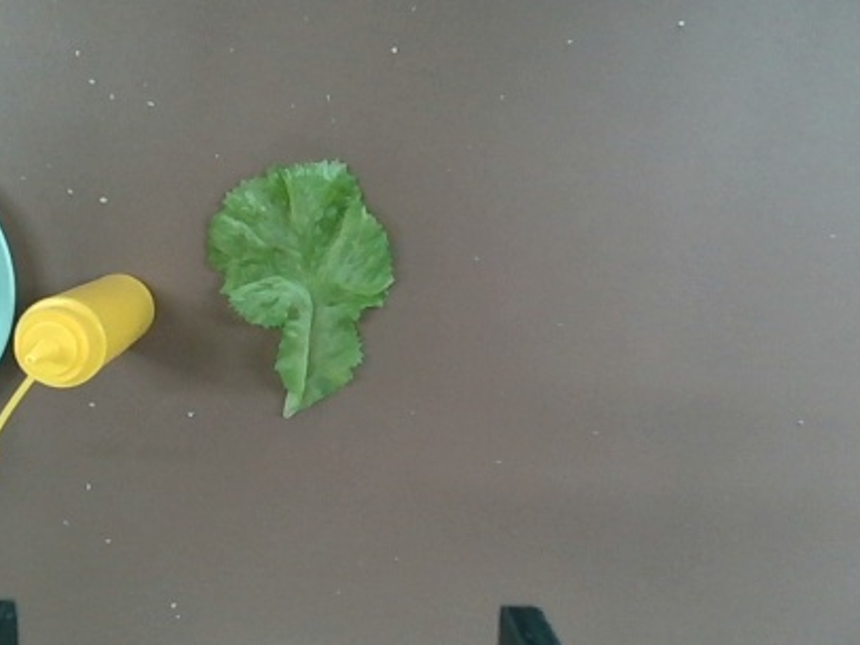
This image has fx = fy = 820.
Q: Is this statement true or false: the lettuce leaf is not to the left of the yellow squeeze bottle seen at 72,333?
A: true
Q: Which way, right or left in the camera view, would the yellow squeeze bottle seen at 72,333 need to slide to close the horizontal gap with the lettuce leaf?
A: right
